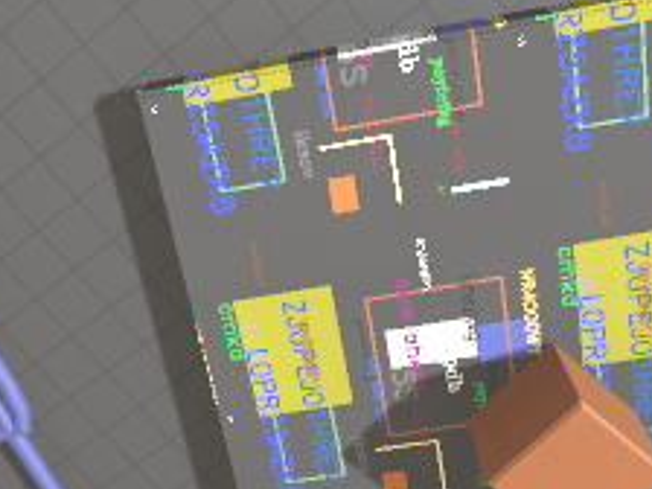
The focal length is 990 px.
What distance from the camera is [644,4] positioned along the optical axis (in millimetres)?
196

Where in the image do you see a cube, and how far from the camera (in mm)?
(563, 449), 201 mm

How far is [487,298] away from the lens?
0.218 meters

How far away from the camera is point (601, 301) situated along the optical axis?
8.61 inches

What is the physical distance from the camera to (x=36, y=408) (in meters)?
0.238

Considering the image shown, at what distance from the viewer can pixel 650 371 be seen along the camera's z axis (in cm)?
22.5

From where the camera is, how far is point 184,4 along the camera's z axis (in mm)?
204

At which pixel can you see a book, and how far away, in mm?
[627,225], 212 mm
